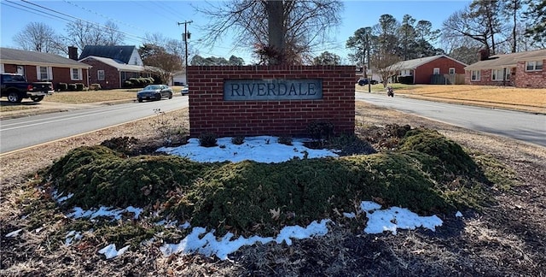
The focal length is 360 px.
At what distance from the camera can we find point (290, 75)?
7.11 m

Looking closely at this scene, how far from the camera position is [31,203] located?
4.04 m

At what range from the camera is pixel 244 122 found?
23.5 ft

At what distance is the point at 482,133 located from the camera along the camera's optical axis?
938 centimetres

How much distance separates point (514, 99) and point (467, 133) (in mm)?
19937

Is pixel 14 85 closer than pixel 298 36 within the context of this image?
No

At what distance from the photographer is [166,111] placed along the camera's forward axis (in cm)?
1727

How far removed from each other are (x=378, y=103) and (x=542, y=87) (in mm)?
21346

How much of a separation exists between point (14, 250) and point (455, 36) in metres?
72.1

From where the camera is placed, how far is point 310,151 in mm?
5824

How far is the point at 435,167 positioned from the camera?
4.64 meters

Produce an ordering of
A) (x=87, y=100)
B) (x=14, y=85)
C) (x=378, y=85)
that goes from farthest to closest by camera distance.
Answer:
(x=378, y=85)
(x=87, y=100)
(x=14, y=85)

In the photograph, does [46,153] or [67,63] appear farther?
[67,63]

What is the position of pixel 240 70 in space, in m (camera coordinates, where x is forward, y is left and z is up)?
(7.00, 0.64, 1.33)

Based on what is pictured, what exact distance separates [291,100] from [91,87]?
4163 cm

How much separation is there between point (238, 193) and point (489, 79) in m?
50.2

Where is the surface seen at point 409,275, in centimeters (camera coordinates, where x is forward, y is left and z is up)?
(267, -102, -102)

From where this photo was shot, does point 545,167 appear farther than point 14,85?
No

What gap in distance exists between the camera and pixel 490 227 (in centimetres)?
343

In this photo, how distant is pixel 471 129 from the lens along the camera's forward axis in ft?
34.5

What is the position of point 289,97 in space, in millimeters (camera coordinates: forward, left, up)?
(7223, -336, 835)

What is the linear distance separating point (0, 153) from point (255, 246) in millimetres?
6720

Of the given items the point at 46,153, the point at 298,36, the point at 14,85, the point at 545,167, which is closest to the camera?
the point at 545,167
